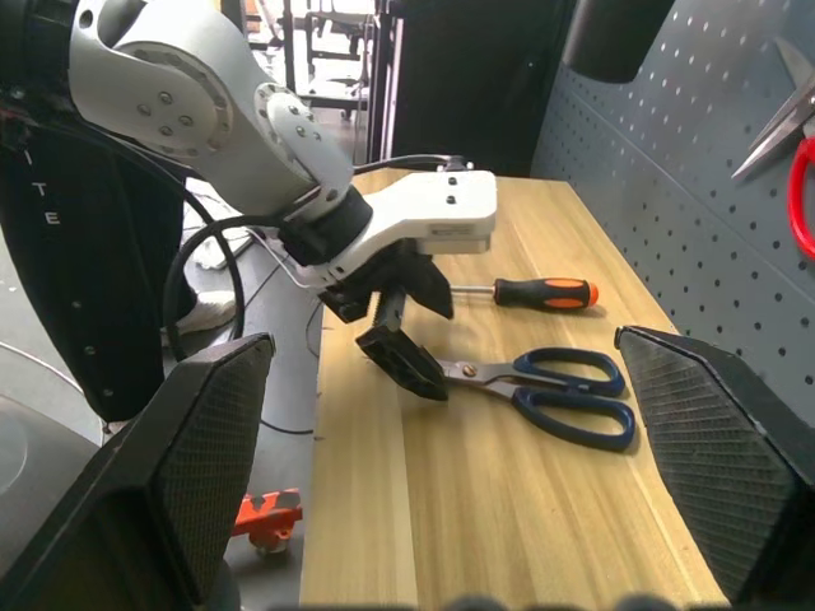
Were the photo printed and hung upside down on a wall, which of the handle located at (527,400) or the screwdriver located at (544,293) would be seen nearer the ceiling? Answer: the handle
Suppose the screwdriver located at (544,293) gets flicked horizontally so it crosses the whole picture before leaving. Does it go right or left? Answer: left
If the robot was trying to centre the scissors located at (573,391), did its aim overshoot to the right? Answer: no
